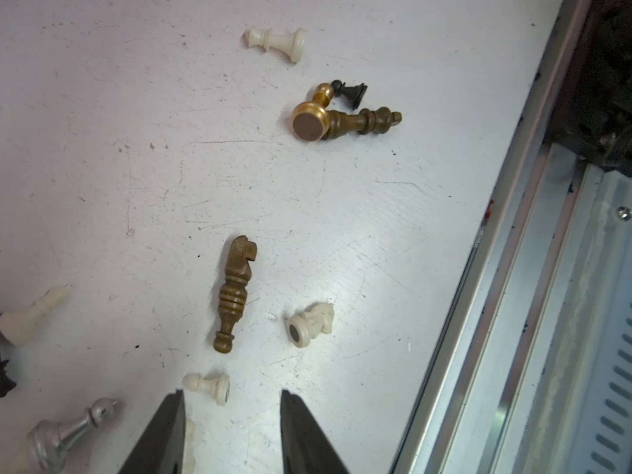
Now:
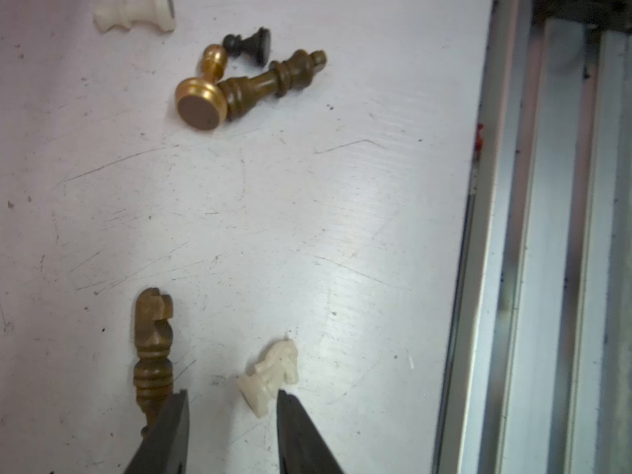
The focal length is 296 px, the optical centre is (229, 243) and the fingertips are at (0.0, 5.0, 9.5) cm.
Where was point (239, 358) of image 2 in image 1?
[291, 306]
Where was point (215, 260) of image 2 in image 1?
[289, 232]
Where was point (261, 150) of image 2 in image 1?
[339, 166]
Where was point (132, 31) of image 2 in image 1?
[267, 53]
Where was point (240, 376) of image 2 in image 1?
[288, 318]
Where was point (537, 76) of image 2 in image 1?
[538, 179]
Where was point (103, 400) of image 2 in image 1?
[187, 305]
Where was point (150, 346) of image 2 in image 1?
[238, 274]
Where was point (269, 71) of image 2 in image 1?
[360, 114]
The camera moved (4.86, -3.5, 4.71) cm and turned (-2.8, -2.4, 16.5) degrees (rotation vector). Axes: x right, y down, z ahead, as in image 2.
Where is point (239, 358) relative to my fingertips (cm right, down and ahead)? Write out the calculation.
In image 1: (291, 306)
Lens distortion: small
With the camera's turn undone = (291, 306) rotated by (2.8, 2.4, -16.5) degrees = (317, 270)
Disparity in y = 270 - 358 = -88 px
Pixels from centre = 270 - 243 = 27 px
Depth = (focal length * move down - pixels from centre * move ahead) / disparity = (296 * (-3.5) - 27 * 4.71) / (-88) = (-1036 - 127.17) / (-88) = -1163.17 / (-88) = 13.2 cm
Right of the camera ~ 0.5 cm
Down from the camera ~ 4.8 cm
From the fingertips = (right, down, depth) - fingertips = (0.5, 4.8, 13.2) - (0.0, 5.0, 9.5) = (0.5, -0.2, 3.7) cm
Between the fingers? no
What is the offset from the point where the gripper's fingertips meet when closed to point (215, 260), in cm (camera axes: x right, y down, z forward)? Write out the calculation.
In image 1: (289, 232)
Lens distortion: small
With the camera's turn undone = (289, 232) rotated by (2.8, 2.4, -16.5) degrees = (294, 199)
Disparity in x = 294 - 215 = 79 px
Pixels from centre = 294 - 229 = 65 px
Depth = (focal length * move right - pixels from centre * move ahead) / disparity = (296 * 4.86 - 65 * 4.71) / 79 = (1438.56 - 306.15) / 79 = 1132.41 / 79 = 14.3 cm
Right of the camera = (x - centre x) * depth / focal length = (215 - 229) * 14.3 / 296 = -0.7 cm
Down from the camera = (y - centre y) * depth / focal length = (260 - 243) * 14.3 / 296 = 0.8 cm
From the fingertips = (right, down, depth) - fingertips = (-0.7, 0.8, 14.3) - (0.0, 5.0, 9.5) = (-0.7, -4.2, 4.8) cm
Between the fingers? no
